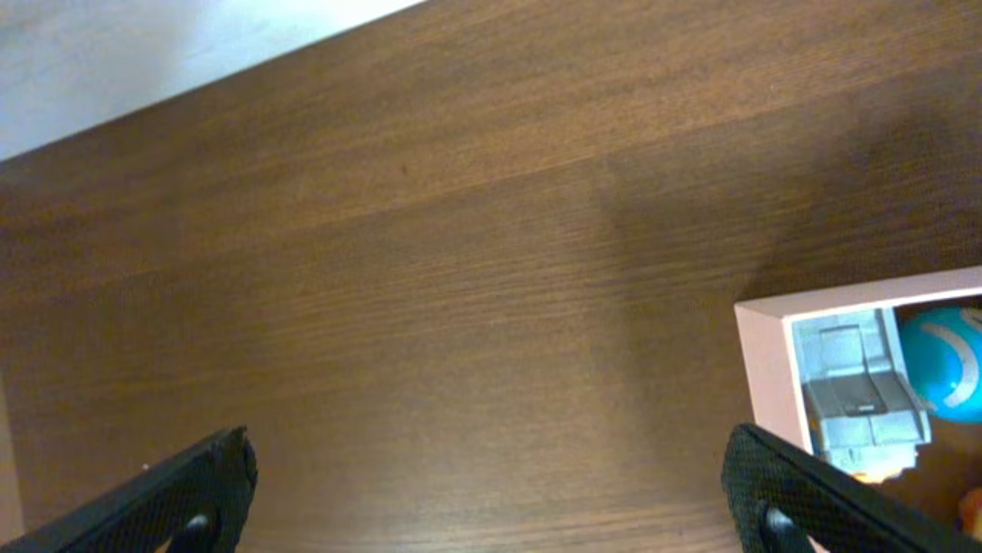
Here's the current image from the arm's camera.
Q: What's the left-right separation from the fingertips to the blue ball? No need to be exact.
A: 23 centimetres to the right
